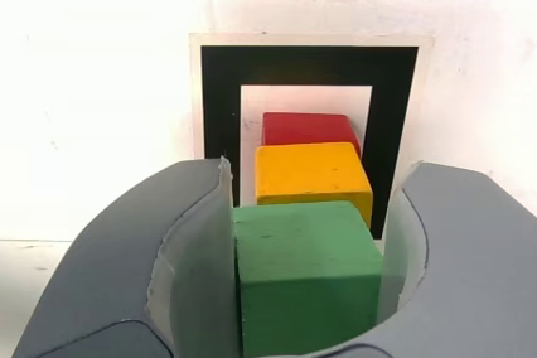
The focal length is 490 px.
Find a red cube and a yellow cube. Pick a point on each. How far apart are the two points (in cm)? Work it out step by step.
Red cube: pixel (282, 129), depth ≈ 22.1 cm
Yellow cube: pixel (313, 170), depth ≈ 18.0 cm
Offset across the image ≈ 2.3 cm
Depth offset = 22.1 − 18.0 = 4.1 cm
Distance = √(offset across the image² + depth offset²) = √(2.3² + 4.1²) = 4.7 cm
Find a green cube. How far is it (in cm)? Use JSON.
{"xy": [308, 257], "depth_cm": 12.8}
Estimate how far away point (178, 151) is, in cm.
24.9
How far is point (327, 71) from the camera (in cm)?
22.5
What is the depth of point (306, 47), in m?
0.220
